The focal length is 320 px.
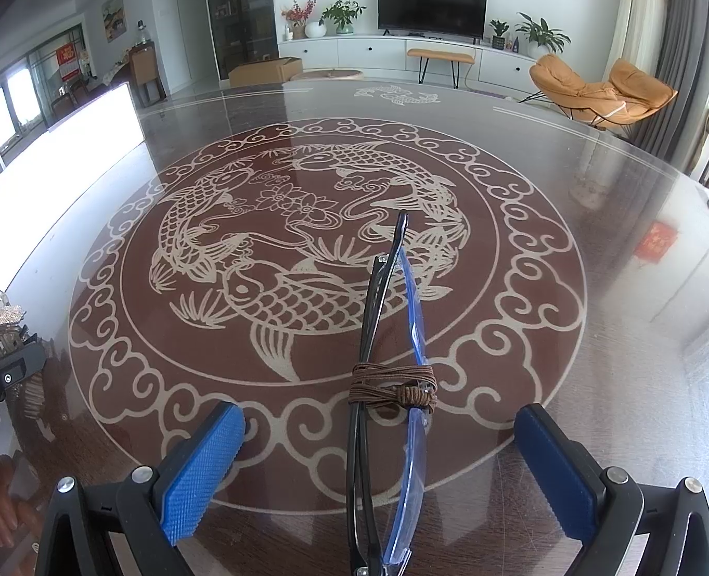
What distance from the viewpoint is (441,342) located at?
0.430 ft

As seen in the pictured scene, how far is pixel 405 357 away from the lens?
0.127m

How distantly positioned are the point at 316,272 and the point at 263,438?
0.084 m

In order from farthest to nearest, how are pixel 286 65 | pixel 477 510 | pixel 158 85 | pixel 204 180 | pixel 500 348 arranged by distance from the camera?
1. pixel 158 85
2. pixel 286 65
3. pixel 204 180
4. pixel 500 348
5. pixel 477 510

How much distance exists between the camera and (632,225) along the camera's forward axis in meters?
0.185

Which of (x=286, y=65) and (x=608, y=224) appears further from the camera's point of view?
(x=286, y=65)

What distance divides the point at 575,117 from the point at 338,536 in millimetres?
1943

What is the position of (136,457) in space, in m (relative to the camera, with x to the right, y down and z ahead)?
(-0.097, 0.070, 0.101)

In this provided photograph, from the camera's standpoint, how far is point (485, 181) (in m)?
0.215

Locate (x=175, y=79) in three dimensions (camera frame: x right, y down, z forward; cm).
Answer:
(-242.5, -280.6, 310.3)

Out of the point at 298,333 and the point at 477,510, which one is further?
the point at 298,333

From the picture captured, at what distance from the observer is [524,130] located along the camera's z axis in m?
0.295

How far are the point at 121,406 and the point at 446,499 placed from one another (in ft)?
0.486

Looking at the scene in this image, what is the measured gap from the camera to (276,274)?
0.532ft

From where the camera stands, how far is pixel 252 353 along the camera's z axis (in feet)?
0.435

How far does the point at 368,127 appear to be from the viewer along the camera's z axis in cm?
28.4

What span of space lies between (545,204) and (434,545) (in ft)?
0.722
